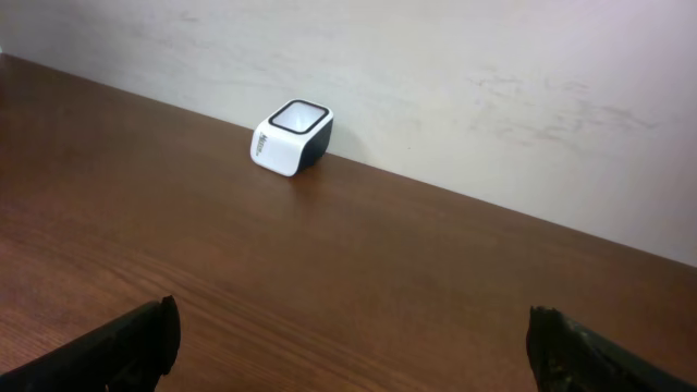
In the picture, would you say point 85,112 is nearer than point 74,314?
No

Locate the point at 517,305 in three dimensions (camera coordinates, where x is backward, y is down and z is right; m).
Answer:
(-0.386, 0.122, 0.189)

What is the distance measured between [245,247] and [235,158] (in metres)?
0.229

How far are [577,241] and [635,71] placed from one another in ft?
0.828

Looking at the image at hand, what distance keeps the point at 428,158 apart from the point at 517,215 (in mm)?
174

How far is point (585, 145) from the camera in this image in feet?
1.733

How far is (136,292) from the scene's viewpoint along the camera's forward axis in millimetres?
304

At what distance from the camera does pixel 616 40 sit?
46.5 centimetres

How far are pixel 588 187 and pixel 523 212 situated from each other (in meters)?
0.102

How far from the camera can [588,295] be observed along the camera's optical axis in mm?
429

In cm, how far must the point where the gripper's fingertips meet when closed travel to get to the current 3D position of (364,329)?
23.8

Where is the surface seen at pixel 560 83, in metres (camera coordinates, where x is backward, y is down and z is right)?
(-0.505, -0.161, 0.310)

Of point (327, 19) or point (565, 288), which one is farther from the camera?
point (327, 19)

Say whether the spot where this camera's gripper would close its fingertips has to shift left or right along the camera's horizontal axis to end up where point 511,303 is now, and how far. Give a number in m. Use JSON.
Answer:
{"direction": "right", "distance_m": 0.183}

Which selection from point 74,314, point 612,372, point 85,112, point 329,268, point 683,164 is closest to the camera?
point 612,372

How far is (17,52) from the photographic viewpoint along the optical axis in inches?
31.60

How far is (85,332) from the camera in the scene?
0.860ft

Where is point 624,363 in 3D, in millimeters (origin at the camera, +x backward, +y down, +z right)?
(-64, 31, 51)

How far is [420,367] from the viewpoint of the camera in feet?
0.959

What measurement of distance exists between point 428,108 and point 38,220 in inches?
20.76

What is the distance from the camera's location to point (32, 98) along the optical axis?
0.624m

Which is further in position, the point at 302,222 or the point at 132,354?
the point at 302,222

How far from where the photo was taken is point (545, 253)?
1.630ft

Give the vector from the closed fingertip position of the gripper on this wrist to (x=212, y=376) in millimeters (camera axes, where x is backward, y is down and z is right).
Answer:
(-158, 96, -95)

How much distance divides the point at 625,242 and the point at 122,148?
2.643ft

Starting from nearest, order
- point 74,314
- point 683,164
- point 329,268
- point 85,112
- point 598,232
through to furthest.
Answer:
point 74,314, point 329,268, point 683,164, point 598,232, point 85,112

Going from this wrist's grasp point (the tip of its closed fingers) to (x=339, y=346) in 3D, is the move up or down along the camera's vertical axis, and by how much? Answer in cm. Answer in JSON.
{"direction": "down", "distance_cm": 9.3}
